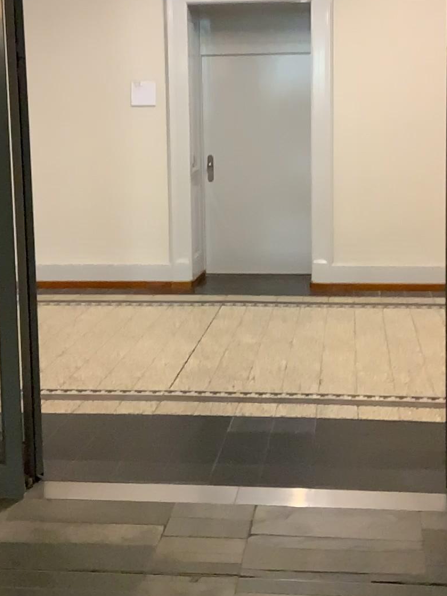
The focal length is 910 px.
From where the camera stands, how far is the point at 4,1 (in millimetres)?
3364

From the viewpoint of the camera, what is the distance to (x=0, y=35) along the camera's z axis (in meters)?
3.37

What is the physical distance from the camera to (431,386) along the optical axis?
4.80 metres

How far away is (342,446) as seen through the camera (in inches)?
159

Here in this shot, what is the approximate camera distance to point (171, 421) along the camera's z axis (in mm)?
4422

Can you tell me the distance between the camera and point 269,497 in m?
3.52

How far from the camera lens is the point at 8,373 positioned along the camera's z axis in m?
3.54

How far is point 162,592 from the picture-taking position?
2.91 metres

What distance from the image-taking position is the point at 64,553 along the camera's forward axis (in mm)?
3173
